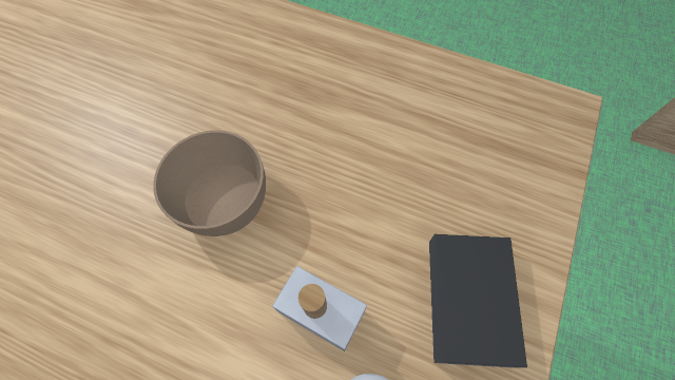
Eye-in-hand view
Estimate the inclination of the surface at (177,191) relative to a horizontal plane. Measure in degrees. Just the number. 72
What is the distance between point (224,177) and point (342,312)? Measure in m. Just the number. 0.196
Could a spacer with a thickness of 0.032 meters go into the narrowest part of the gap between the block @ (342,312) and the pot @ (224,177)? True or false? true
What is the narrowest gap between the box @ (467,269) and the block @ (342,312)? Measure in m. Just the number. 0.063
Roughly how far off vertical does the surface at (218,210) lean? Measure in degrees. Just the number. 90
